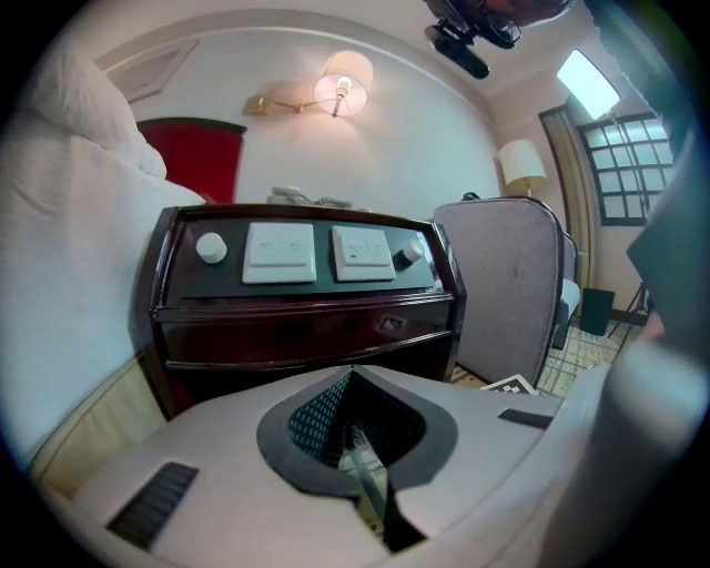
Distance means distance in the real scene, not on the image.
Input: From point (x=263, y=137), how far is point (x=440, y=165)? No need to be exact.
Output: 105 centimeters or so.
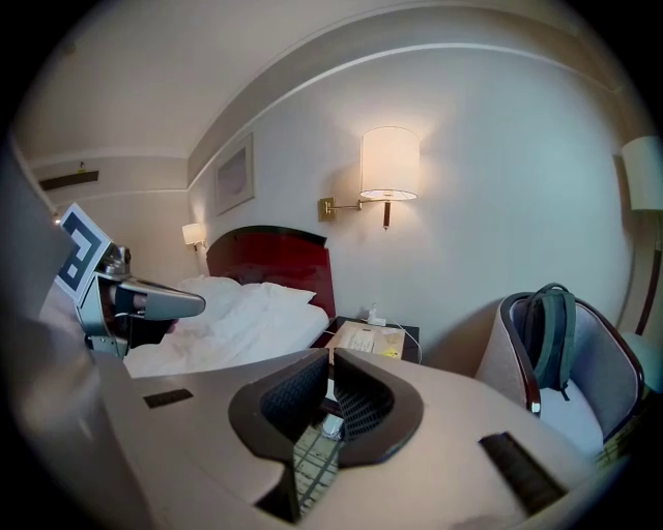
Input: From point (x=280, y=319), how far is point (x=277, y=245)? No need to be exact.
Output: 59 centimeters or so.
